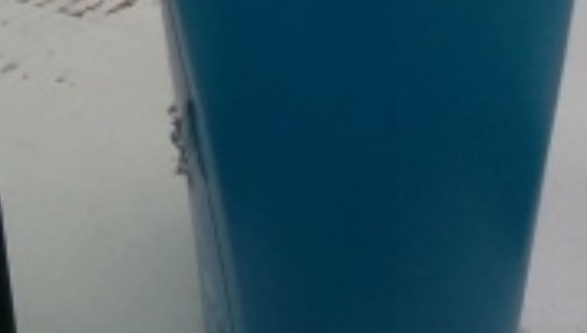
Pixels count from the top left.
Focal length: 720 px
What's the range from the camera to the bottle at (361, 113)?
a. 6.9 cm
b. 3.2 cm
c. 14.8 cm
d. 31.6 cm
-> a
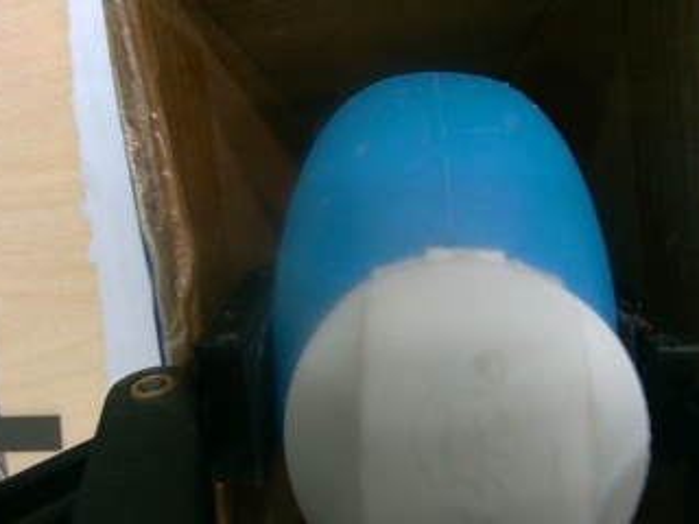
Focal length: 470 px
What's the range from the camera to pixel (695, 243)?
a. 23.4 cm
b. 12.5 cm
c. 6.6 cm
d. 3.5 cm
-> c
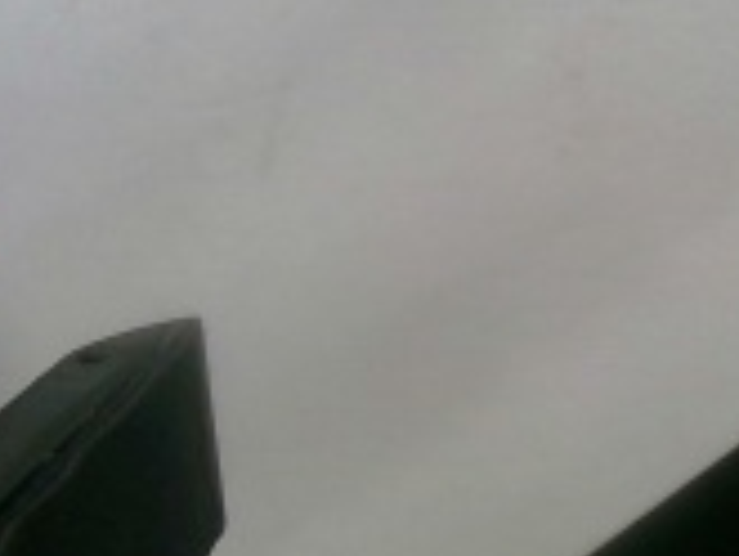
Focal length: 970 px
What's the range from the camera to pixel (217, 172)?
a. 22.3 cm
b. 6.6 cm
c. 12.1 cm
-> a
